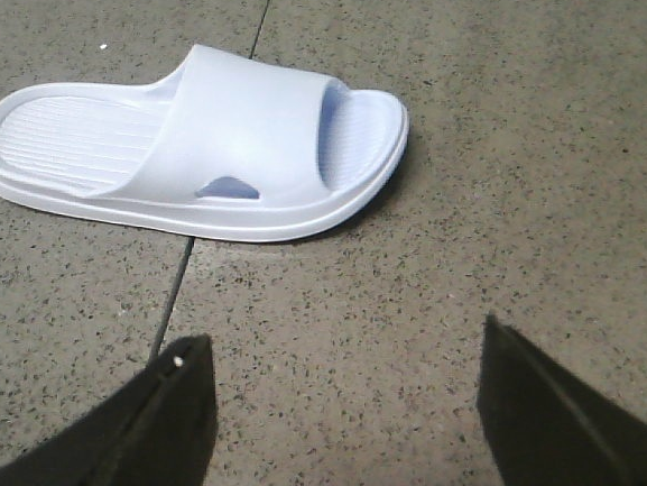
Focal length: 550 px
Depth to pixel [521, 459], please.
Maybe 9.5 cm.
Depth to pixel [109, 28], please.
Maybe 41.8 cm.
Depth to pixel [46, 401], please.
Maybe 24.8 cm.
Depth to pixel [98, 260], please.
Maybe 29.1 cm.
